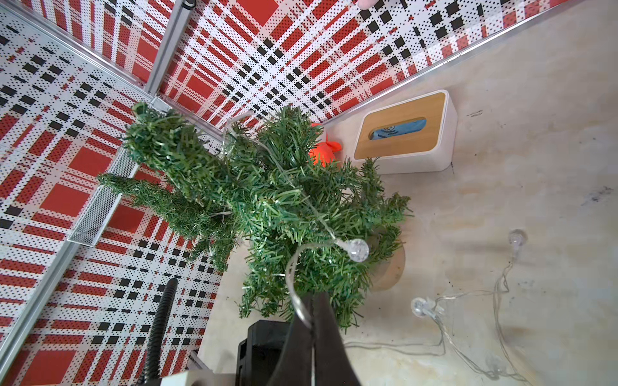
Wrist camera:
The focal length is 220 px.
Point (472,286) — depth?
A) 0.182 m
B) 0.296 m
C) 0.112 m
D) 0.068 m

B

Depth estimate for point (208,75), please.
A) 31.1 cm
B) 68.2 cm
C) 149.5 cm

B

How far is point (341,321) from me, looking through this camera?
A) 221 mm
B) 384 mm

A

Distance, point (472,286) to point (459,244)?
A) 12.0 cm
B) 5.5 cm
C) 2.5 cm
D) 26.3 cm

B

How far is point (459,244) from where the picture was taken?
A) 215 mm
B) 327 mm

B

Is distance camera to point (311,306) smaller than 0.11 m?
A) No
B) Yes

B

